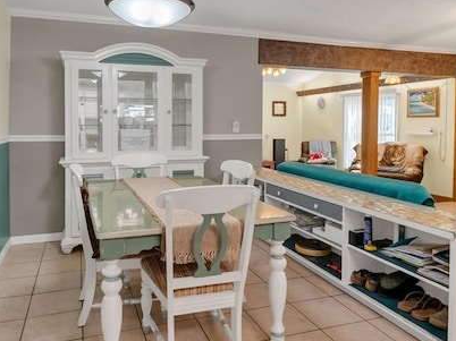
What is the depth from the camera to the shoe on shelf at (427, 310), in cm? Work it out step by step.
Edges: (416, 319), (438, 299)
Physical span across the view ≈ 16.6 cm
Span in the image = √((438 − 416)² + (319 − 299)²) = 30 px
Focal length ≈ 370 px
Depth = focal length × physical span ÷ span in the image = 370 × 16.6 ÷ 30 = 204.7 cm
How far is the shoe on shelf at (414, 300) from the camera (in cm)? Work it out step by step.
Edges: (400, 310), (423, 291)
Physical span across the view ≈ 17.7 cm
Span in the image = √((423 − 400)² + (310 − 291)²) = 30 px
Depth = focal length × physical span ÷ span in the image = 370 × 17.7 ÷ 30 = 218.3 cm
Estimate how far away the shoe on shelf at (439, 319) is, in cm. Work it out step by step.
Edges: (444, 305), (444, 330)
Physical span across the view ≈ 13.2 cm
Span in the image = 330 − 305 = 25 px
Depth = focal length × physical span ÷ span in the image = 370 × 13.2 ÷ 25 = 195.4 cm
